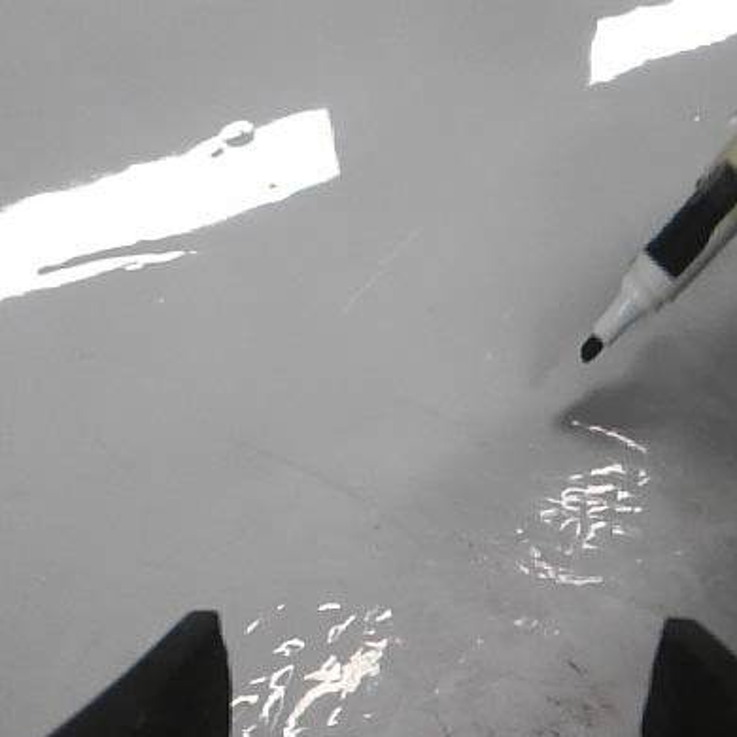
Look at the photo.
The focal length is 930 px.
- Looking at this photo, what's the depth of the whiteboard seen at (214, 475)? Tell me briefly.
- The camera depth at the whiteboard seen at (214, 475) is 220mm.
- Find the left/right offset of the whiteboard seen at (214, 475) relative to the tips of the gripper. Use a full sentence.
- To line the gripper up with the whiteboard seen at (214, 475), it needs to move 51mm left.
